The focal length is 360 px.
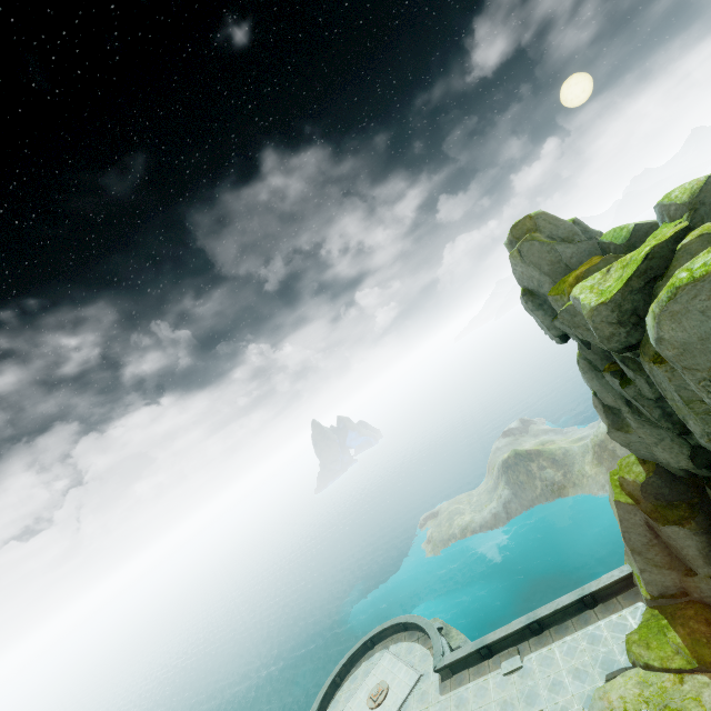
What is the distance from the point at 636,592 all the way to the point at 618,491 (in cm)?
662

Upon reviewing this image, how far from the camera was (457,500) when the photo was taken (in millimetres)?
69812

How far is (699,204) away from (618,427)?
11829mm

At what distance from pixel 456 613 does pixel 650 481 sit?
40.6 m

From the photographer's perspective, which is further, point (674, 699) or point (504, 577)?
point (504, 577)

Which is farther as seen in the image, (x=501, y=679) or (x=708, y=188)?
(x=501, y=679)

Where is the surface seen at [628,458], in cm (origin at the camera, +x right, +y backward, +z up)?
(1532, -1997, -577)

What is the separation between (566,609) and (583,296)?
21.3m

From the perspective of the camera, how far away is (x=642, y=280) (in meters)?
9.48

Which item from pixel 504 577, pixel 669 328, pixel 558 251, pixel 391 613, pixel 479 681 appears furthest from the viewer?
pixel 391 613

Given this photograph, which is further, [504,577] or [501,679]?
[504,577]

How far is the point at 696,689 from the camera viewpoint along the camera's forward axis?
578 inches

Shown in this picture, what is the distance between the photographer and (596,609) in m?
21.2

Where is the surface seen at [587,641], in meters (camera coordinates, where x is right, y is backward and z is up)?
(12.98, -19.92, -16.03)

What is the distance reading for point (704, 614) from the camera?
16641 mm

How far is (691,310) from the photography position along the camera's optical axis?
5.70 meters

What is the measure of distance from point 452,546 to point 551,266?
57.1 metres

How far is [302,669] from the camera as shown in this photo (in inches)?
2539

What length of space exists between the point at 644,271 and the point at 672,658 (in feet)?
60.2

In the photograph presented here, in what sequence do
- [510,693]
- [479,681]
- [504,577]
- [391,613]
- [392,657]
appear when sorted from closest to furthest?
[510,693] < [479,681] < [392,657] < [504,577] < [391,613]

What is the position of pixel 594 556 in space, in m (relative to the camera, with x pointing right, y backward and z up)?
(28.71, -42.62, -24.04)

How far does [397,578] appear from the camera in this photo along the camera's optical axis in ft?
206

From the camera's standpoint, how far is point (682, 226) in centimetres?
923
